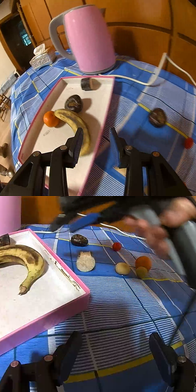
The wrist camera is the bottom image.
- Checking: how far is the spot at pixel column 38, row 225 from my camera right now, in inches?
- 15.2 in
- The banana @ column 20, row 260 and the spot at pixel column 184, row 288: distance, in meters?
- 0.375 m
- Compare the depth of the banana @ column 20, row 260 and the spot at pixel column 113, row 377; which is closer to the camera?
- the spot at pixel column 113, row 377
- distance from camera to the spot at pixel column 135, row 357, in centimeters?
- 11.6 cm
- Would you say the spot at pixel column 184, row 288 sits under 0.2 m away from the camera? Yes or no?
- no
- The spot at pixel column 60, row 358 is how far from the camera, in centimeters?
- 7.4 cm
